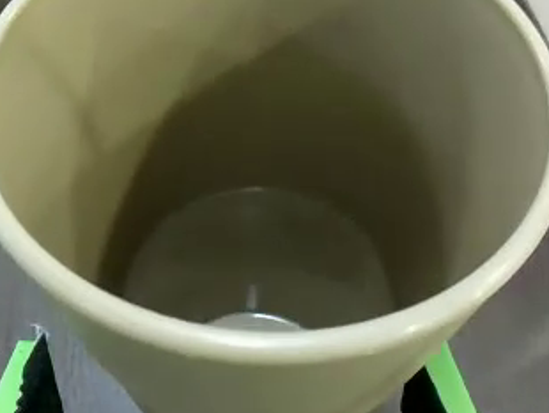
- How far back from pixel 402,59 is pixel 502,364 along the optical axis?
- around 106 mm
- Which has the larger depth value, pixel 530,224 or pixel 227,31?
- pixel 227,31
- If you measured from the camera, would pixel 371,109 or pixel 7,96 be closer?
- pixel 7,96
- What's the length of the vector from pixel 402,59 to pixel 7,96?
- around 76 mm
- Is pixel 89,39 at less than 230 mm from the camera?
- yes
- What's the spatial distance between pixel 371,109 and pixel 530,224?
- around 66 mm
